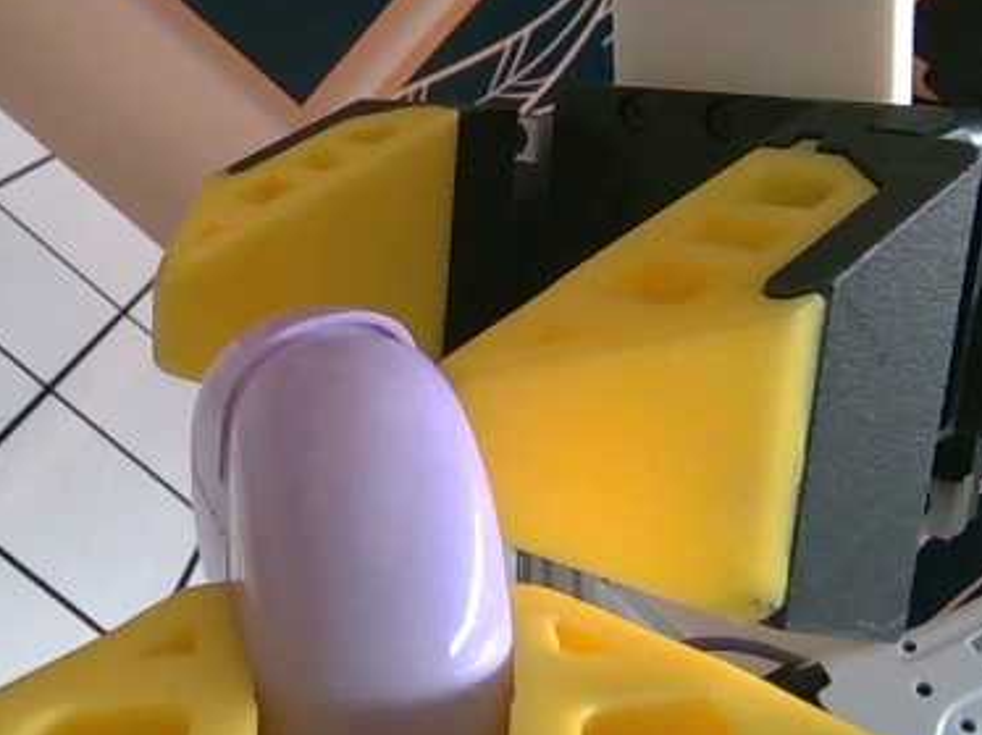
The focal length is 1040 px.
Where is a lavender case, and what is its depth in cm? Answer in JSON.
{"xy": [347, 552], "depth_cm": 7.3}
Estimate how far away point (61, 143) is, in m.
0.728
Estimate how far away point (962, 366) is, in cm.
13.8
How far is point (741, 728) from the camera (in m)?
0.067
